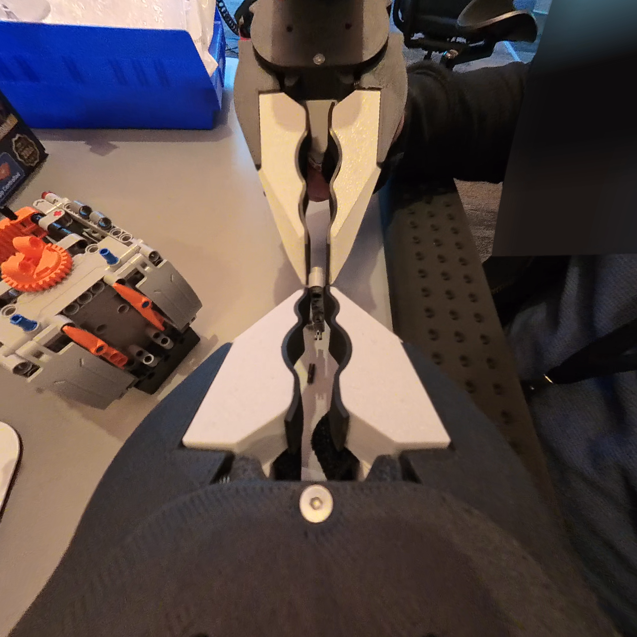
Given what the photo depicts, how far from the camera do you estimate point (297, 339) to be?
0.335 feet

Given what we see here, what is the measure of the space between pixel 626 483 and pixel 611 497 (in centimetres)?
1.5

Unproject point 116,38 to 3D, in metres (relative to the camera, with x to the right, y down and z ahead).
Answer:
(-0.208, -0.289, 0.275)

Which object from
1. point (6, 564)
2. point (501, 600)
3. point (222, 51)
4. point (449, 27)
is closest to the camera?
point (501, 600)

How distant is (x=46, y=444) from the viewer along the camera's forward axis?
191 mm

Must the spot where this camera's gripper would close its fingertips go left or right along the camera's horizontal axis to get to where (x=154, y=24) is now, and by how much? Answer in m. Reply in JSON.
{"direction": "left", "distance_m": 0.180}

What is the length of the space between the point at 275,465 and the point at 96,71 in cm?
45.3

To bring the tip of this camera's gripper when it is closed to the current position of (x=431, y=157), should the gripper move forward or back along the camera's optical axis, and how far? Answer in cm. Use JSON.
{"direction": "forward", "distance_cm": 14.1}

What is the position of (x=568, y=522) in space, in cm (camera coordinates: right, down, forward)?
(18.8, 15.3, 20.1)

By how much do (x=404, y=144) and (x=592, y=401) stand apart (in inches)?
10.67

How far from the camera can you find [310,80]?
0.482 ft

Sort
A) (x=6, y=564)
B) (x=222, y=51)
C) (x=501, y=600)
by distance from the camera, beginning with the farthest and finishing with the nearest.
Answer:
(x=222, y=51) > (x=6, y=564) > (x=501, y=600)

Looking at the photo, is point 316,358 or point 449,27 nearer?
point 316,358

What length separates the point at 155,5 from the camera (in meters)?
0.291

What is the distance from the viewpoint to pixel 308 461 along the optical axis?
0.197 meters

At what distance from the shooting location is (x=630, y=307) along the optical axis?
179 millimetres

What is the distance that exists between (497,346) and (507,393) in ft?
0.131

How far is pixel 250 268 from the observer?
27.3cm

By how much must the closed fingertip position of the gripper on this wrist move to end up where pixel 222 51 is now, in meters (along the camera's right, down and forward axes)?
(-0.141, -0.377, 0.241)

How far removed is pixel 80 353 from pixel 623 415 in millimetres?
332

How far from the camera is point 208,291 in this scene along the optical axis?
258 millimetres

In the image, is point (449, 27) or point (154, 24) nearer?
point (154, 24)

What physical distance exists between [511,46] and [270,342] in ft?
11.919

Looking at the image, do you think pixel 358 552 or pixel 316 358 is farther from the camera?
pixel 316 358

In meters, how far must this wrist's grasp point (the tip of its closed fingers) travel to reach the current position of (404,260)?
0.152

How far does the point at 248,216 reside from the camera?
30.6 centimetres

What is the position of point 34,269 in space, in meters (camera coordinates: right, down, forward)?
(-0.144, -0.025, 0.135)
